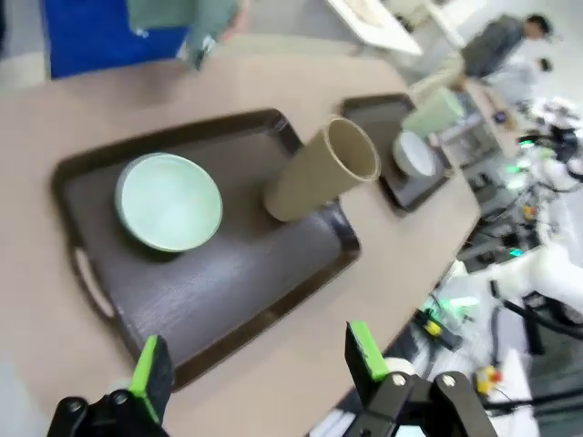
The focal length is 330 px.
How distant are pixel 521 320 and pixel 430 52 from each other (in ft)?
10.78

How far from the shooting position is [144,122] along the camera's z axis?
0.43 m

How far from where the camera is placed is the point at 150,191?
37.4 centimetres

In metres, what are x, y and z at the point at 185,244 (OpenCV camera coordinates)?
(-0.118, 0.022, 0.381)

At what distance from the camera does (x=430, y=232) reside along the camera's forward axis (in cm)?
73.2

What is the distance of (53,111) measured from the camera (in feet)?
1.15

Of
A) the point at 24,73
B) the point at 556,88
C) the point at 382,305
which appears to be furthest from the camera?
the point at 556,88

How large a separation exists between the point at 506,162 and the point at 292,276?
242.9cm

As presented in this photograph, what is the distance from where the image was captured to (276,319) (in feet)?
1.33

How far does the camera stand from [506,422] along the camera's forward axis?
0.78 metres

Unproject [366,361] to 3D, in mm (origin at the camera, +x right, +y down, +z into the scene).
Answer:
(29, 48, 107)

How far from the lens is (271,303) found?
43.3 centimetres

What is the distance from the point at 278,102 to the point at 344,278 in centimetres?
34.3

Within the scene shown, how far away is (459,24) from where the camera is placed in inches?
119.58

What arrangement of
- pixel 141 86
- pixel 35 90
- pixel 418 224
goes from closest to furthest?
pixel 35 90 < pixel 141 86 < pixel 418 224

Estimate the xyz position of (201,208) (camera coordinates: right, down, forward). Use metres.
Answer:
(-0.102, -0.022, 0.397)

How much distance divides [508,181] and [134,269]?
8.110 feet

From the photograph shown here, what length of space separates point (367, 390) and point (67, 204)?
36.9cm

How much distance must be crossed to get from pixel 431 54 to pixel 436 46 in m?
0.13

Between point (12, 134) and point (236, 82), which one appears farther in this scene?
point (236, 82)

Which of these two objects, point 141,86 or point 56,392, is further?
point 141,86

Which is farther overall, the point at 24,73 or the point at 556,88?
the point at 556,88

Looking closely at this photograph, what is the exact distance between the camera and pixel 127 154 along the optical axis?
38.2 cm
